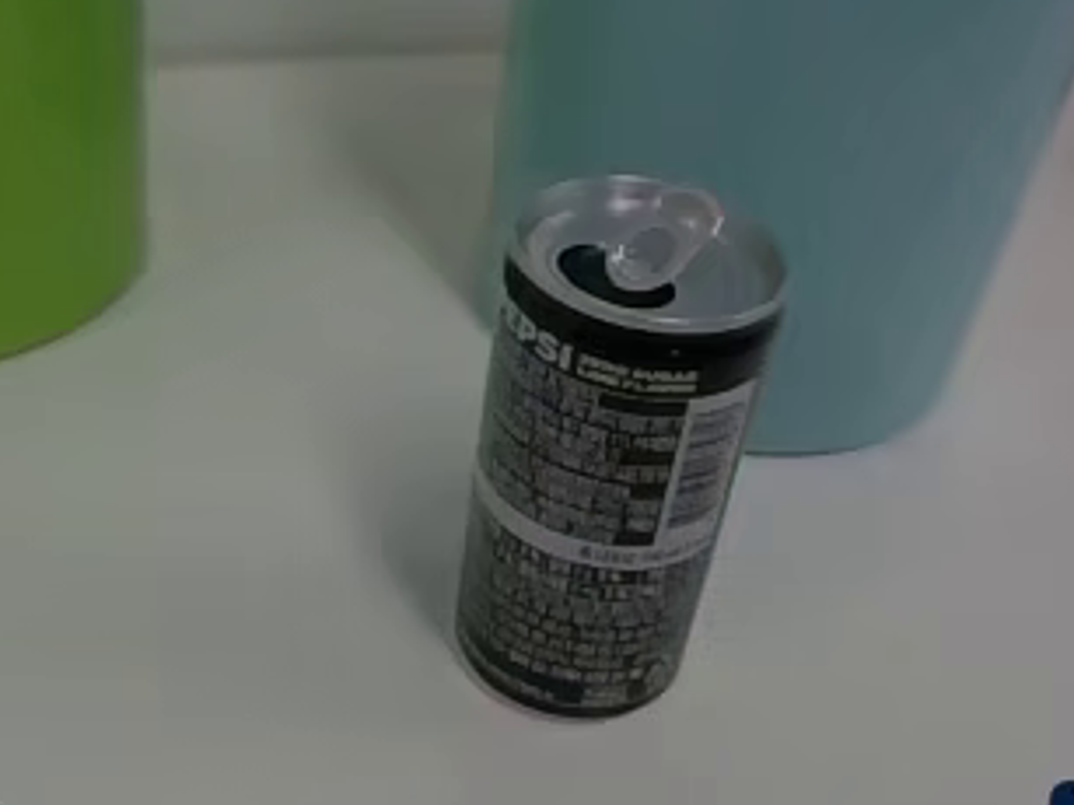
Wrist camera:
The can width (centimeters)?
5.0 cm
The can — real length (centimeters)?
11.2 cm
How far away does the can sit from the point where this was shot (centimeters)?
24.8 cm
